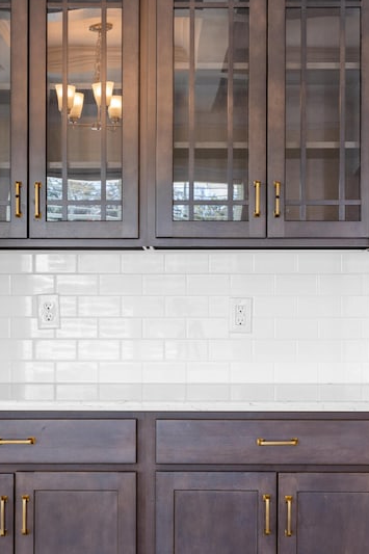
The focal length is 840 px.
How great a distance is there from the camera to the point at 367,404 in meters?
2.57

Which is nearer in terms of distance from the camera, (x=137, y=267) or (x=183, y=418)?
(x=183, y=418)

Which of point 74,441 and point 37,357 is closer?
point 74,441

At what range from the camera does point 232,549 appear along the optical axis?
8.30 feet

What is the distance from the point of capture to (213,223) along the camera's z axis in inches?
109

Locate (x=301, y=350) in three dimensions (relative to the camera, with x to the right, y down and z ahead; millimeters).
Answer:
(433, 274, 3121)

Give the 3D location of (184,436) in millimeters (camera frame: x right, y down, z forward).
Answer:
(0, 485, 2541)

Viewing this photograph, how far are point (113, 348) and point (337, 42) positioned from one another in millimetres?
1318

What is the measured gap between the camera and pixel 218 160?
9.10ft

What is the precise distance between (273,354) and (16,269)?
1.01m

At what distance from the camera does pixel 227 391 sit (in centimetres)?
287

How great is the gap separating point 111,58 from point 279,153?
2.08 feet

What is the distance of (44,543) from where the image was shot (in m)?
2.50

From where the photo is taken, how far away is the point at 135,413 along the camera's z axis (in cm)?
255

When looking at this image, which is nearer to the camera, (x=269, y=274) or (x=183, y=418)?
(x=183, y=418)

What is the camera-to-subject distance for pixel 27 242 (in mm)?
2750

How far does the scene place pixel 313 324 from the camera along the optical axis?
3.13 m

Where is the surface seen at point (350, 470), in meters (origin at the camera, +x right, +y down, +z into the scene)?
(0.51, 0.59, 2.57)

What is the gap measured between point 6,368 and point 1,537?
744mm

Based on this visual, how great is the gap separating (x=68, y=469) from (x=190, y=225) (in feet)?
2.88

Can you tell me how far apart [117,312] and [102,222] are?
46cm
